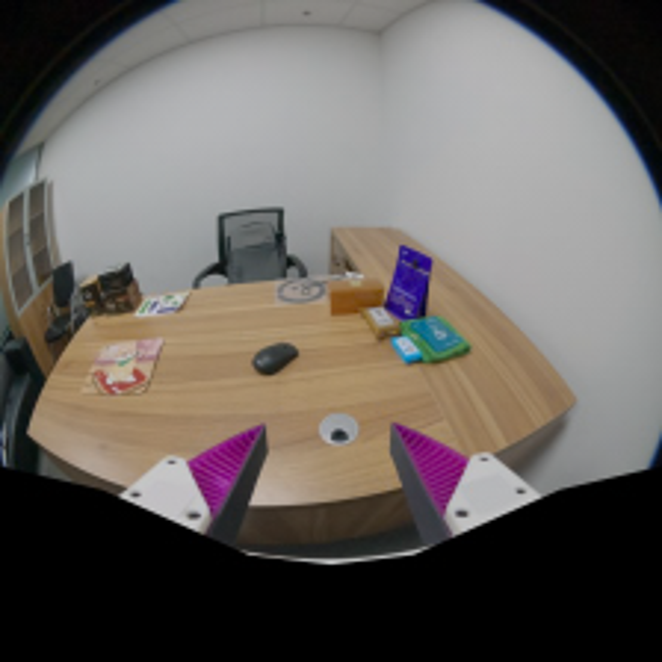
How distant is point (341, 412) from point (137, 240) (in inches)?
85.12

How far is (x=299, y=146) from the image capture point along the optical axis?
1.511 m

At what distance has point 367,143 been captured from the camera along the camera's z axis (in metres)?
1.573

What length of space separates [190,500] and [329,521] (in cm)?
54.3

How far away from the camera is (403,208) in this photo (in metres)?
1.521

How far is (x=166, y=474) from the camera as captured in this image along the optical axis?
80mm

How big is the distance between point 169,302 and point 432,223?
129.9cm

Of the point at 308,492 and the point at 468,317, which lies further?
the point at 468,317

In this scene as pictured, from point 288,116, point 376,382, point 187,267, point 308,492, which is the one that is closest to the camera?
point 308,492

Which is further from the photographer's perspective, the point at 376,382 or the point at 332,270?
the point at 332,270

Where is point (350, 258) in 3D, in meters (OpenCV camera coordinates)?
(0.085, -0.320, 1.133)

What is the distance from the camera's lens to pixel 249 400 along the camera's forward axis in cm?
47.8

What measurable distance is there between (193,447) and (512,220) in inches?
45.28

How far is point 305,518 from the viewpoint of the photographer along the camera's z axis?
0.415 metres

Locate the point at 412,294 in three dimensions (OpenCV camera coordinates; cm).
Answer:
(22.0, -9.7, 67.6)

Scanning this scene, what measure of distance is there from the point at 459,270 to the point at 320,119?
4.760 feet

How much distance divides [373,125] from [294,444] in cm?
209.3

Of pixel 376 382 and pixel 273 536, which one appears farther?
pixel 273 536

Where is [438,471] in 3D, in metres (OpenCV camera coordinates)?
(0.048, 0.064, 0.096)

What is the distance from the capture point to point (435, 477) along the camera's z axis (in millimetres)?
92

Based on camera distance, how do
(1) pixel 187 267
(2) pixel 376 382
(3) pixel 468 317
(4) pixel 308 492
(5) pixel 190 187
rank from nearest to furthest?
(4) pixel 308 492 < (2) pixel 376 382 < (3) pixel 468 317 < (5) pixel 190 187 < (1) pixel 187 267

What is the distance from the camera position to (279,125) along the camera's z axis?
1379 millimetres

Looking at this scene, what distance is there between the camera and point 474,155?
0.780 metres
